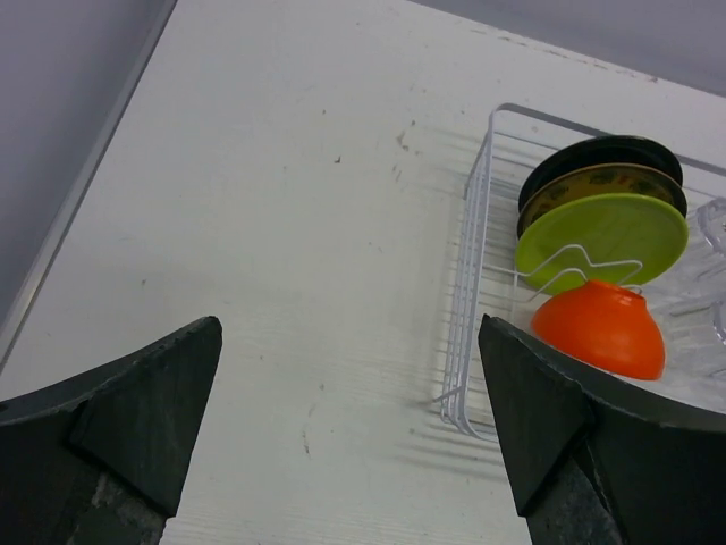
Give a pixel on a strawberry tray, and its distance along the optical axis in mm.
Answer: can't see any strawberry tray
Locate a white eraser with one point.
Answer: no white eraser in view
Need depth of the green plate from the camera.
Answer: roughly 382 mm
